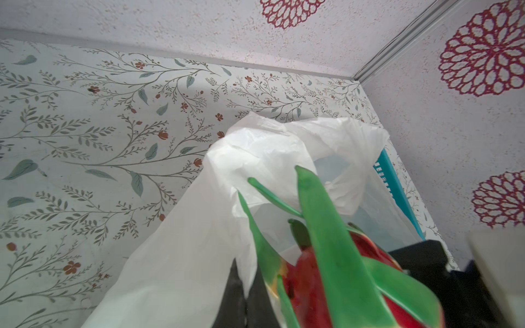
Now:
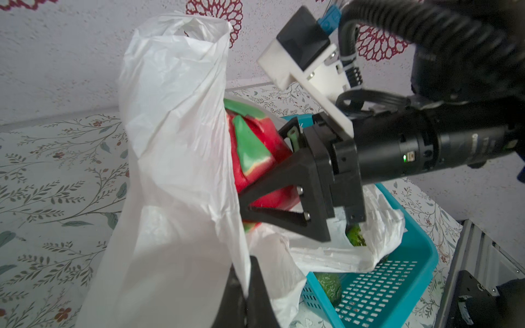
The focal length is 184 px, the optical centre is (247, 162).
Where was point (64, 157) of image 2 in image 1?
[99, 94]
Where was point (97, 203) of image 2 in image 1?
[124, 158]
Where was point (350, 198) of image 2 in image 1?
moved
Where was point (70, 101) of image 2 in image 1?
[116, 29]
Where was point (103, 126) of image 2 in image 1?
[145, 70]
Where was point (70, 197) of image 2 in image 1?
[98, 142]
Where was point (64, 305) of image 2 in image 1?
[74, 258]
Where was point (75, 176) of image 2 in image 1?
[107, 120]
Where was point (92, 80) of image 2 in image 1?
[144, 12]
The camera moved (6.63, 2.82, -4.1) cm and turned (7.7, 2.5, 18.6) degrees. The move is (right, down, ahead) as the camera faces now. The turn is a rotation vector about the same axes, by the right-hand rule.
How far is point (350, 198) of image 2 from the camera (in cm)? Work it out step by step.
Match in image 1: it moved, so can't triangulate
Depth by eye ≈ 12.9 cm
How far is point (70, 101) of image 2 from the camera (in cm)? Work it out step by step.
Match in image 1: (116, 29)
Lens distortion: small, but non-square pixels can throw off triangulation
Depth by eye ≈ 40.7 cm
